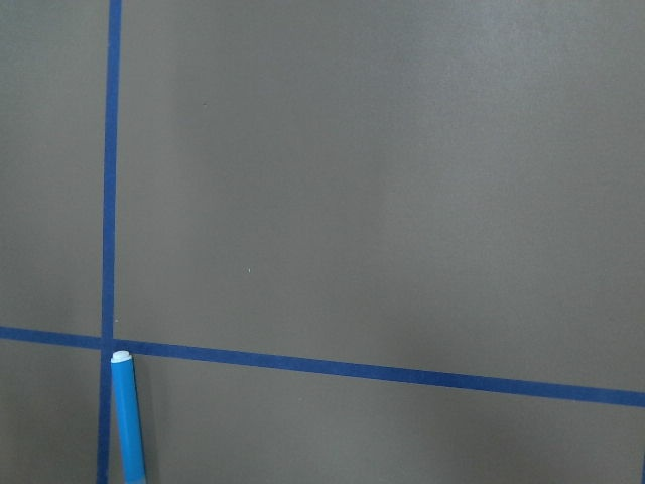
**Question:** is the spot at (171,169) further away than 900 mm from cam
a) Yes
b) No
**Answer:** b

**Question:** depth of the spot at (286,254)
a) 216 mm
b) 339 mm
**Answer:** b

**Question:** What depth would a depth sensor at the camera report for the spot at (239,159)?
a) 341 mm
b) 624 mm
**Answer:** a

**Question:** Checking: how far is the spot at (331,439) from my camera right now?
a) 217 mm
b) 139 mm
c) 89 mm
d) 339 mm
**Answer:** d

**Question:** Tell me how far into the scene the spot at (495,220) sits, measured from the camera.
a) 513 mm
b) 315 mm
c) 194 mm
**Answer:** b

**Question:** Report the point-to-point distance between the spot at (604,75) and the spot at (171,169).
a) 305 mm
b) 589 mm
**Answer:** a

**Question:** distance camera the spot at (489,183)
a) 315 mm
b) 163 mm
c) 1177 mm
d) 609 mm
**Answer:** a

